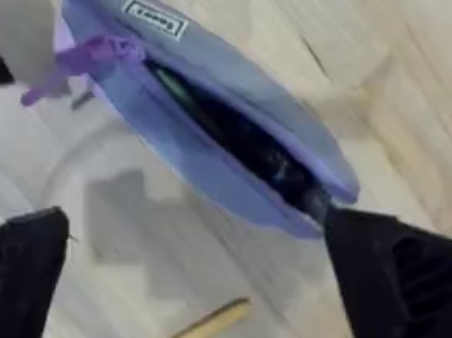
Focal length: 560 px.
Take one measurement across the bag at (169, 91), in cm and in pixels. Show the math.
Real size: about 22.3 cm
Edge pixels: (56, 32), (358, 191)
Size in pixels = sqrt((358 - 56)^2 + (191 - 32)^2) = 341 px
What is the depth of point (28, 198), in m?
0.41
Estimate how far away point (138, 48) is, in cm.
29.9
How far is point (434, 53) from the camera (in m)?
0.41
